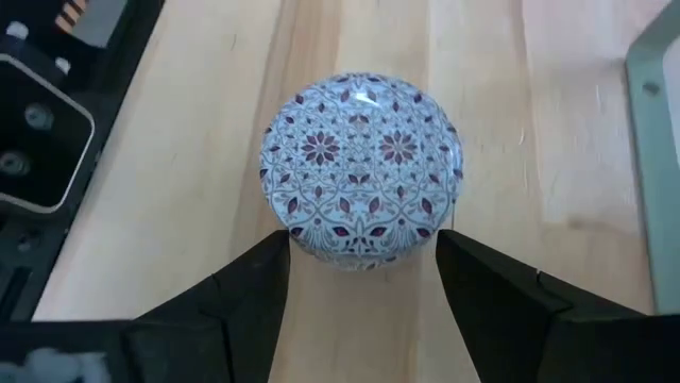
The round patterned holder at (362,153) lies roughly 31 millimeters from the fingertips.
